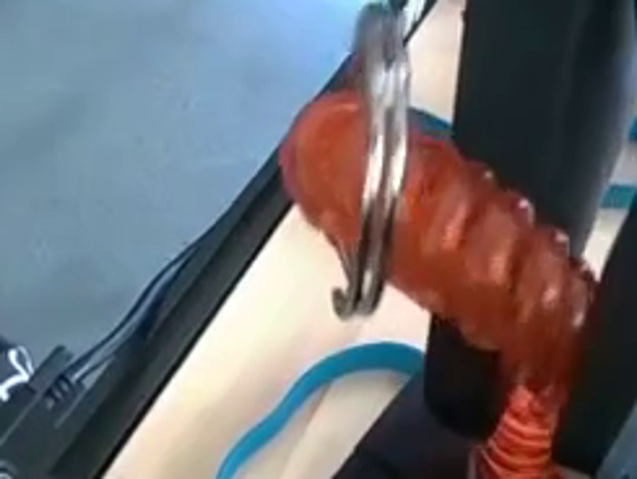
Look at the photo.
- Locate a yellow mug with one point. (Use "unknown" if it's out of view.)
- unknown
- Where in the image can you see the coil? (Use "unknown" if it's out of view.)
- (510, 459)
